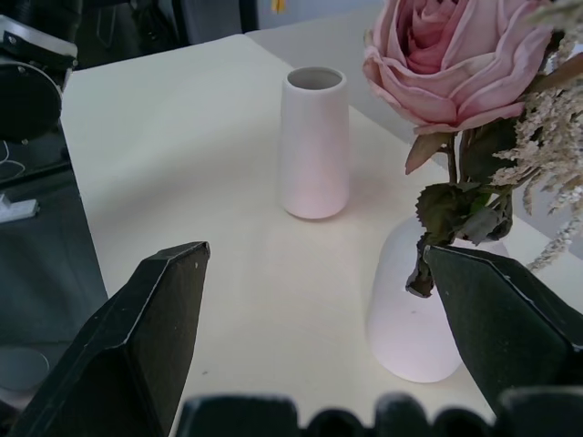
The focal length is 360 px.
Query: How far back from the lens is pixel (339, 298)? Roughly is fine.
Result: 32 cm
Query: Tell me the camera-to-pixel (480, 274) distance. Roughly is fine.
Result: 8 cm
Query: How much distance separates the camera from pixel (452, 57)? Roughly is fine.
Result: 10 cm
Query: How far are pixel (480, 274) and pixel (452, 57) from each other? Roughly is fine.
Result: 7 cm
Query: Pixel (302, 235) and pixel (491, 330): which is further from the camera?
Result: pixel (302, 235)
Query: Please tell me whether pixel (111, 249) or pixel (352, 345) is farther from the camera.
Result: pixel (111, 249)
